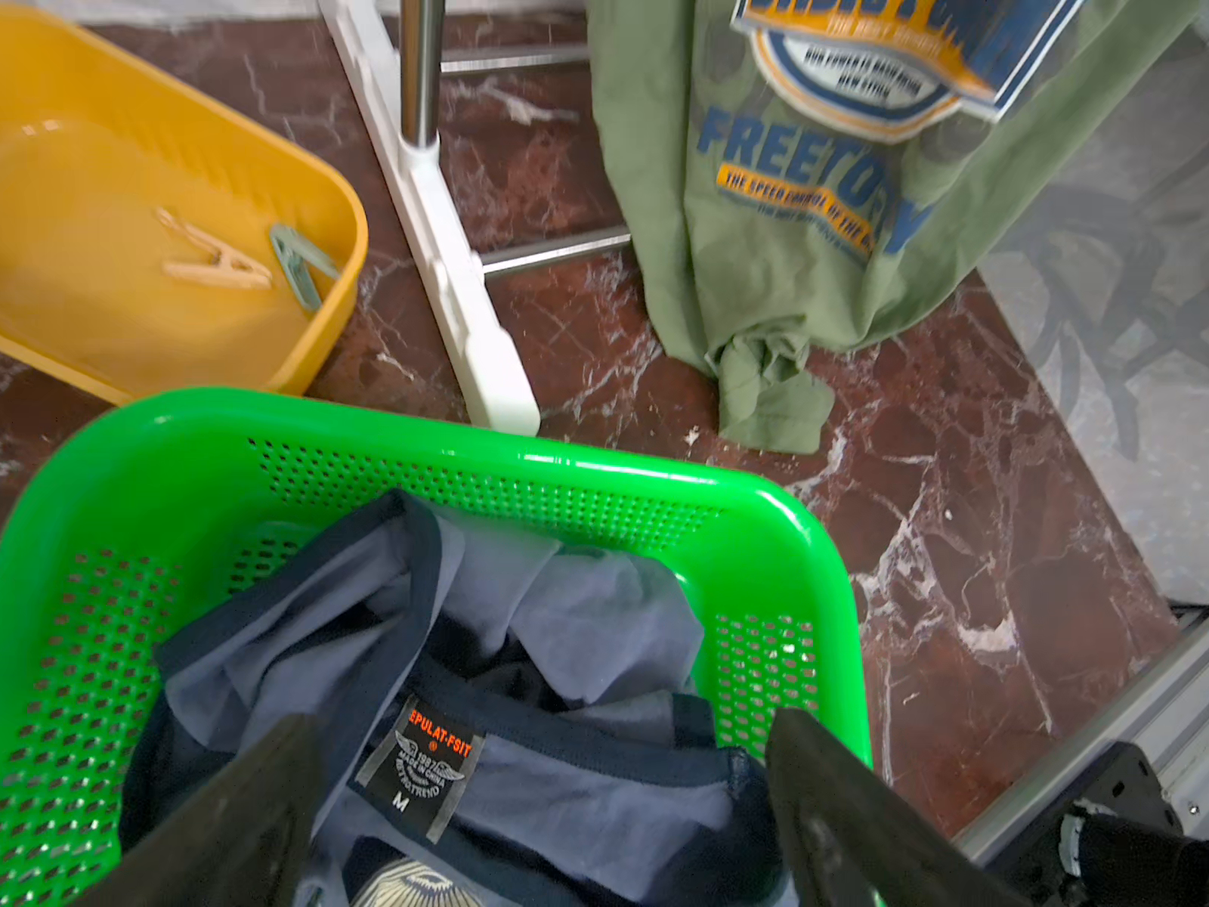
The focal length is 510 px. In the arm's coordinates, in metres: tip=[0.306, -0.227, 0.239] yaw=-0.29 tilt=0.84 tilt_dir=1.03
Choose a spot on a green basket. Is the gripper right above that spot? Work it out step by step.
Green basket: at (177, 502)
Spot straight below the gripper: (460, 685)
Error right in the picture ≈ -0.135 m
Error up in the picture ≈ 0.077 m
Picture right, in the arm's axes = (cos(yaw), sin(yaw)) = (cos(-0.29), sin(-0.29)) = (0.958, -0.286)
Picture up, in the arm's axes = (-sin(yaw), cos(yaw)) = (0.286, 0.958)
Move = error right · picture right + error up · picture up = -0.135 · (0.958, -0.286) + 0.077 · (0.286, 0.958) = (-0.107, 0.112) m
Target = tip + move = (0.306, -0.227) + (-0.107, 0.112) = (0.199, -0.115) m
Distance to move = √((-0.107)² + 0.112²) = 0.155 m
Lined up (within 0.02 m)? 0.155 ≥ 0.02, so no
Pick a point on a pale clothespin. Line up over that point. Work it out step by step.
Pale clothespin: at (232, 269)
Spot straight below the gripper: (460, 685)
Error right in the picture ≈ -0.144 m
Error up in the picture ≈ 0.220 m
Picture right, in the arm's axes = (cos(yaw), sin(yaw)) = (cos(-0.29), sin(-0.29)) = (0.958, -0.286)
Picture up, in the arm's axes = (-sin(yaw), cos(yaw)) = (0.286, 0.958)
Move = error right · picture right + error up · picture up = -0.144 · (0.958, -0.286) + 0.220 · (0.286, 0.958) = (-0.075, 0.252) m
Target = tip + move = (0.306, -0.227) + (-0.075, 0.252) = (0.231, 0.025) m
Distance to move = √((-0.075)² + 0.252²) = 0.263 m
Already lined up (within 0.02 m)? 0.263 ≥ 0.02, so no
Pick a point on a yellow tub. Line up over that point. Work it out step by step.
Yellow tub: at (10, 146)
Spot straight below the gripper: (460, 685)
Error right in the picture ≈ -0.276 m
Error up in the picture ≈ 0.282 m
Picture right, in the arm's axes = (cos(yaw), sin(yaw)) = (cos(-0.29), sin(-0.29)) = (0.958, -0.286)
Picture up, in the arm's axes = (-sin(yaw), cos(yaw)) = (0.286, 0.958)
Move = error right · picture right + error up · picture up = -0.276 · (0.958, -0.286) + 0.282 · (0.286, 0.958) = (-0.184, 0.349) m
Target = tip + move = (0.306, -0.227) + (-0.184, 0.349) = (0.122, 0.122) m
Distance to move = √((-0.184)² + 0.349²) = 0.395 m
Already lined up (within 0.02 m)? 0.395 ≥ 0.02, so no
